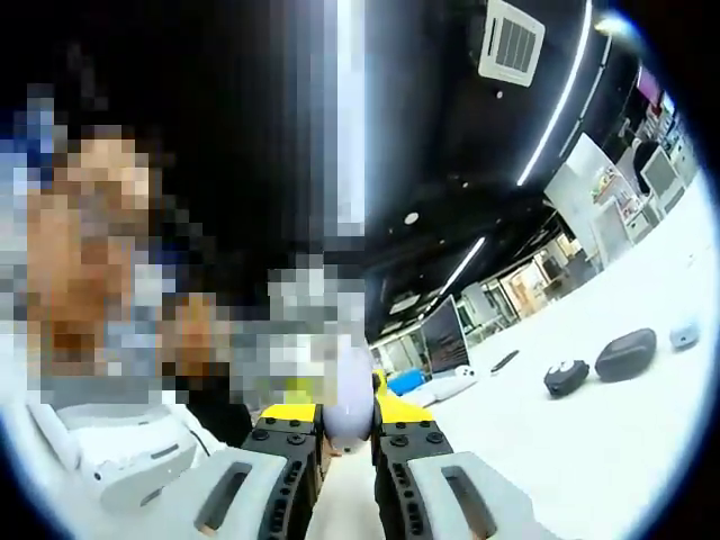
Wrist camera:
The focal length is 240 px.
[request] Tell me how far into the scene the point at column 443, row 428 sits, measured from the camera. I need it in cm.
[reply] 34.2 cm
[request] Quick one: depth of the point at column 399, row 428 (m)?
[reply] 0.075 m
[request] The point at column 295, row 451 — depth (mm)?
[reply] 60 mm
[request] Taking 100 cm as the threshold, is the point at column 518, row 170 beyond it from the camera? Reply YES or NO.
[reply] YES
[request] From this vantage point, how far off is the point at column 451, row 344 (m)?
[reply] 0.714 m
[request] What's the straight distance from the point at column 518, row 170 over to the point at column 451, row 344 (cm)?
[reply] 378.9 cm
